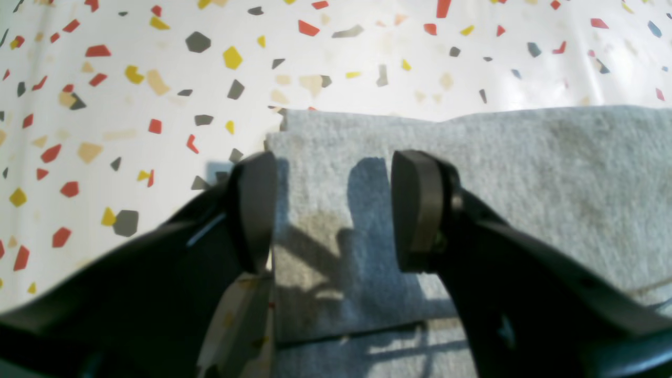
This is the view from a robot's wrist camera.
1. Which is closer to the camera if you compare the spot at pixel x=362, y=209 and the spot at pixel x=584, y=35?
spot at pixel x=362, y=209
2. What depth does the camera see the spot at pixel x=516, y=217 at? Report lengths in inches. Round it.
6
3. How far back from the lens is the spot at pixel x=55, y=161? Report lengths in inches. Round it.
6
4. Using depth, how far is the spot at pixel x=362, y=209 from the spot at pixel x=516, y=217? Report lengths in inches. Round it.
3
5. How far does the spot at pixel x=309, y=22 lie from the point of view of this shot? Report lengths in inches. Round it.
7
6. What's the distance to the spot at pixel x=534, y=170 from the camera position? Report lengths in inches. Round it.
6
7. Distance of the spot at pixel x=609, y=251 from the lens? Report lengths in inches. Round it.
6
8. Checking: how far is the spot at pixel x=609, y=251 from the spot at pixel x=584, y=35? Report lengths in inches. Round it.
5
